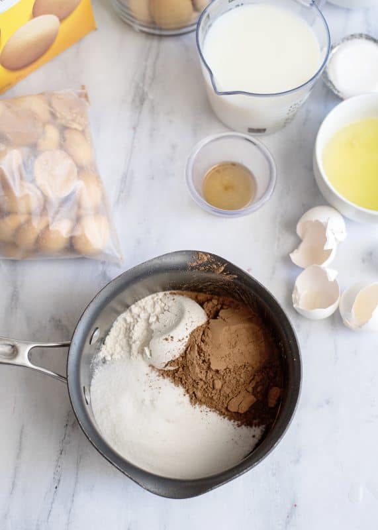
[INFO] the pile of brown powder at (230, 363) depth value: 61.3 centimetres
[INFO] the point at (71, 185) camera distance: 63.9 centimetres
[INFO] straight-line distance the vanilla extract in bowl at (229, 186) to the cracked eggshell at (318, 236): 8.0 centimetres
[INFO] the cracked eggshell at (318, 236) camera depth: 65.3 centimetres
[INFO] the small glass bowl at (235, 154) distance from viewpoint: 69.0 centimetres
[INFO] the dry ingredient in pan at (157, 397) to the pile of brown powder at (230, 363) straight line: 5.6 centimetres
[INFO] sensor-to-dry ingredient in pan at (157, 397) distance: 62.3 centimetres
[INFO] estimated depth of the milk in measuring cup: 64.8 centimetres
